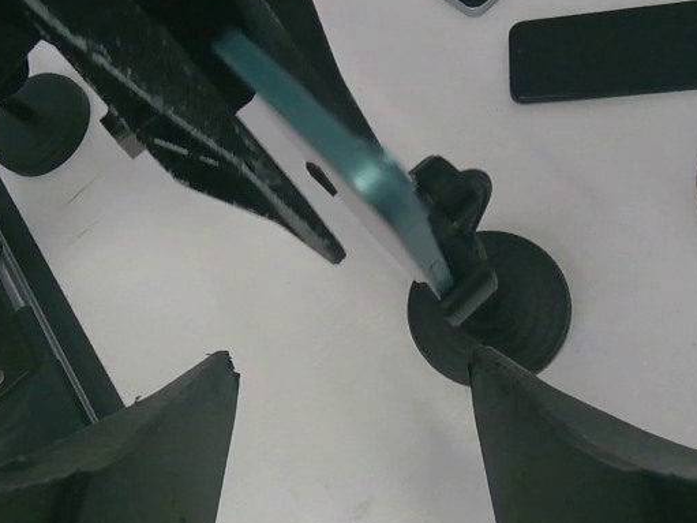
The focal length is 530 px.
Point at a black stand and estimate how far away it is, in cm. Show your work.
Position in the image: (38, 127)
Opposite edges: (1, 163), (78, 86)
Apparent span = √((78 - 1)² + (163 - 86)²) = 109 px
Actual span ≈ 11.0 cm
Depth = focal length · actual span / apparent span = 530 · 11.0 / 109 = 53.5 cm
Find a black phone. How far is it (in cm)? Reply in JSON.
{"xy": [660, 48], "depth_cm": 39.1}
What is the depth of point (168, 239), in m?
0.472
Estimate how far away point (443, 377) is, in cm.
38.0
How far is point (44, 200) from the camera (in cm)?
52.4
